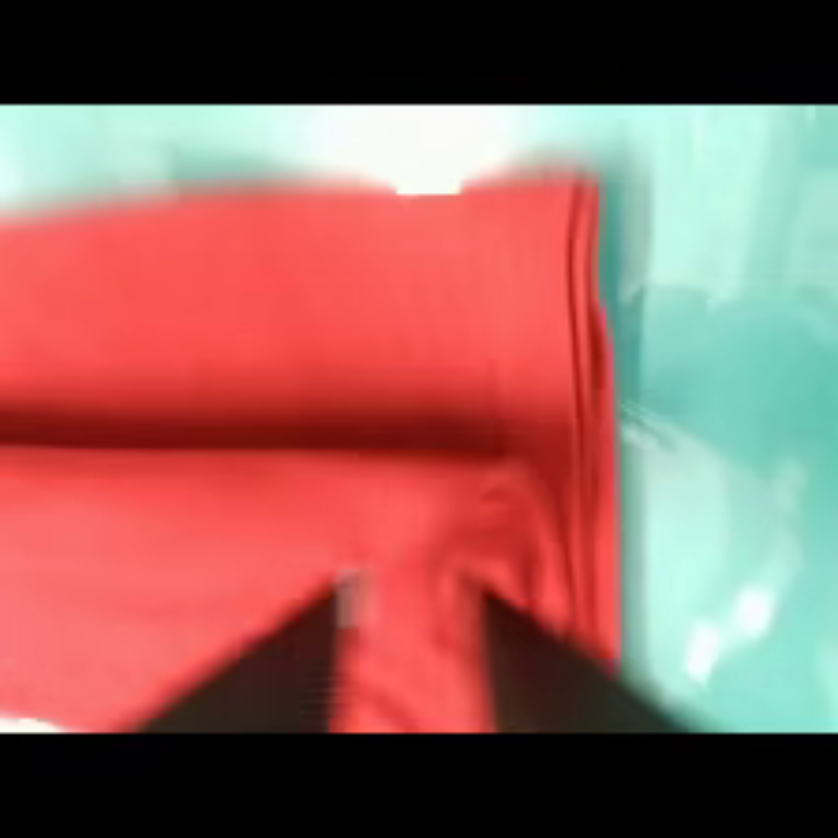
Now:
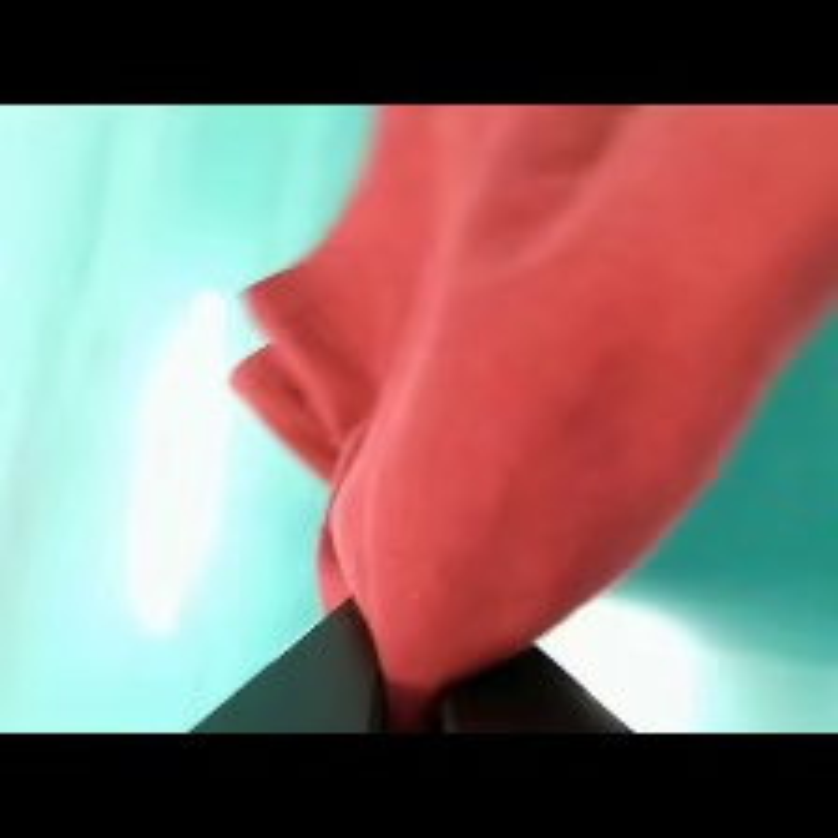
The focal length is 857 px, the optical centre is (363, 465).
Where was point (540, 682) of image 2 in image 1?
on the gripper
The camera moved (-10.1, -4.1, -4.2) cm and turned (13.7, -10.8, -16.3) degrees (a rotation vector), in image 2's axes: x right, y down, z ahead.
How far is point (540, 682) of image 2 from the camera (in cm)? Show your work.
Match in image 1: it moves with the camera, so can't triangulate
Estimated depth ~ 11.5 cm
